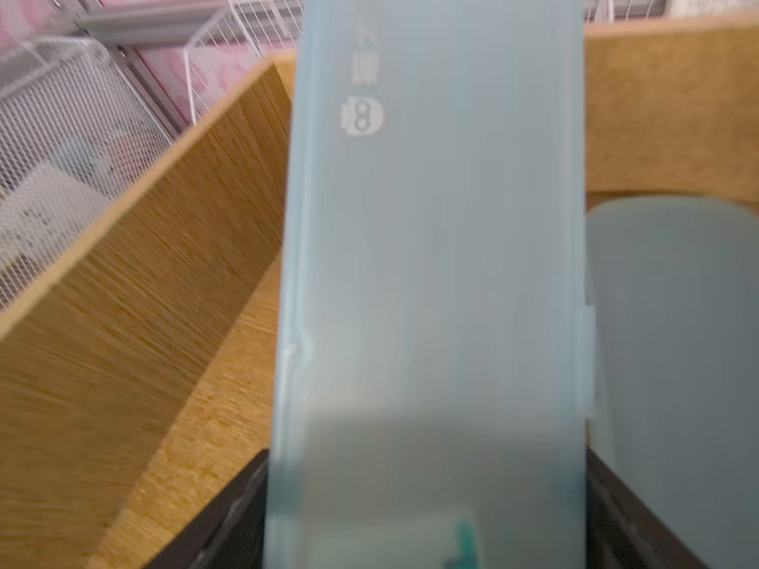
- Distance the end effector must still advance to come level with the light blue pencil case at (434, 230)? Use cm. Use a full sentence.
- The light blue pencil case at (434, 230) lies ahead of the gripper tips, along the gripper axis, by 0.8 cm.
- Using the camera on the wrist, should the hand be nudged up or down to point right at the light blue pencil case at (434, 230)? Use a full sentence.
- In the wrist camera frame, the gripper points at the light blue pencil case at (434, 230) by going up.
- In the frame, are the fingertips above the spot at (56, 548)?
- Yes.
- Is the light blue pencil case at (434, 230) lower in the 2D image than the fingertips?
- No.
